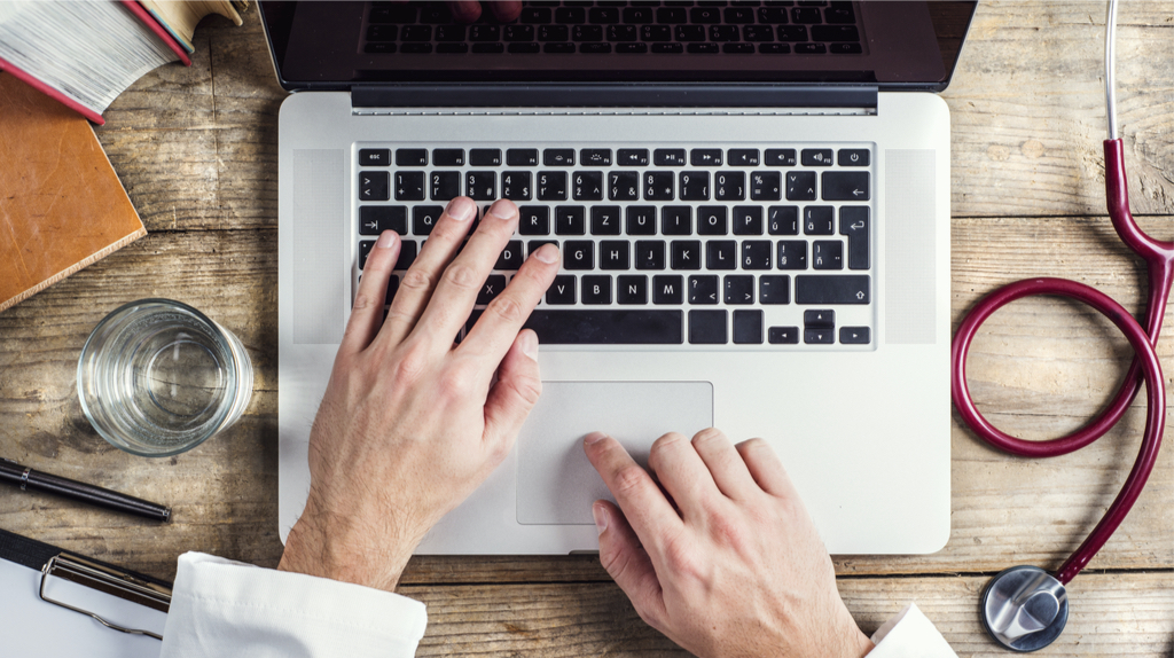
Based on the photo, the length of the laptop keyboard at <657, 239> is estimated at 27.3 cm.
Judging from the image, the black keyboard key at <607, 326> is about 8.3 cm long.
In reality, the glass of water at <162, 377> is 8.6 cm wide.
Relative to the camera, the laptop keyboard at <657, 239> sits at a depth of 42.8 cm.
